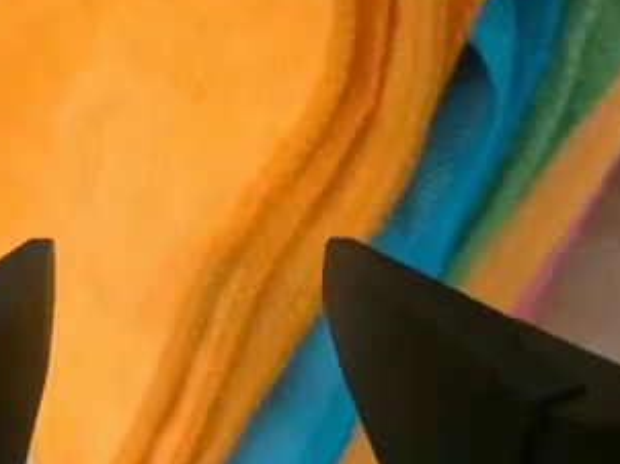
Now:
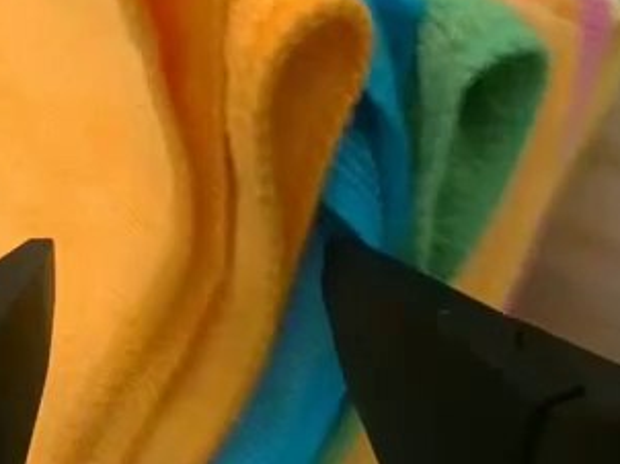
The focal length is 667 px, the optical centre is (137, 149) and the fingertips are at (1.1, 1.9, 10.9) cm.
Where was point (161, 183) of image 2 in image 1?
[319, 22]
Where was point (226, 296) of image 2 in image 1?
[374, 129]
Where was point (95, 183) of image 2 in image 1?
[251, 22]
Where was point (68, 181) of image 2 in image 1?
[220, 23]
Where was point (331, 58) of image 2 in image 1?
out of view
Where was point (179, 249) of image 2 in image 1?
[333, 84]
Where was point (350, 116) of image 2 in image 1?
out of view
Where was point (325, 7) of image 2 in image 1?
out of view
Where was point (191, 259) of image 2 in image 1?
[343, 95]
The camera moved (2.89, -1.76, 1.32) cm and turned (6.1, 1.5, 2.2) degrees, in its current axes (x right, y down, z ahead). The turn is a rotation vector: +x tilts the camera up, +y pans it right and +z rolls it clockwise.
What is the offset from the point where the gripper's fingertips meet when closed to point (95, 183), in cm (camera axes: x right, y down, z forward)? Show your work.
Match in image 1: (251, 22)
Lens distortion: small
Corrected for the turn = (251, 22) rotated by (-6.1, -1.5, -2.2) degrees = (228, 91)
Disparity in x = 228 - 95 = 133 px
Pixels from centre = 228 - 137 = 91 px
Depth = (focal length * move right - pixels from centre * move ahead) / disparity = (667 * 2.89 - 91 * 1.32) / 133 = (1927.63 - 120.12) / 133 = 1807.51 / 133 = 13.6 cm
Right of the camera = (x - centre x) * depth / focal length = (95 - 137) * 13.6 / 667 = -0.9 cm
Down from the camera = (y - centre y) * depth / focal length = (183 - 149) * 13.6 / 667 = 0.7 cm
Offset = (right, down, depth) - fingertips = (-0.9, 0.7, 13.6) - (1.1, 1.9, 10.9) = (-2.0, -1.2, 2.7) cm
Would closing now pinch that exact spot? no
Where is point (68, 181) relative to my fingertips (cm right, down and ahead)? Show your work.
Match in image 1: (220, 23)
Lens distortion: small
Corrected for the turn = (220, 23) rotated by (-6.1, -1.5, -2.2) degrees = (198, 93)
Disparity in x = 198 - 68 = 130 px
Pixels from centre = 198 - 137 = 61 px
Depth = (focal length * move right - pixels from centre * move ahead) / disparity = (667 * 2.89 - 61 * 1.32) / 130 = (1927.63 - 80.52) / 130 = 1847.11 / 130 = 14.2 cm
Right of the camera = (x - centre x) * depth / focal length = (68 - 137) * 14.2 / 667 = -1.5 cm
Down from the camera = (y - centre y) * depth / focal length = (181 - 149) * 14.2 / 667 = 0.7 cm
Offset = (right, down, depth) - fingertips = (-1.5, 0.7, 14.2) - (1.1, 1.9, 10.9) = (-2.6, -1.2, 3.3) cm
Would closing now pinch that exact spot? no
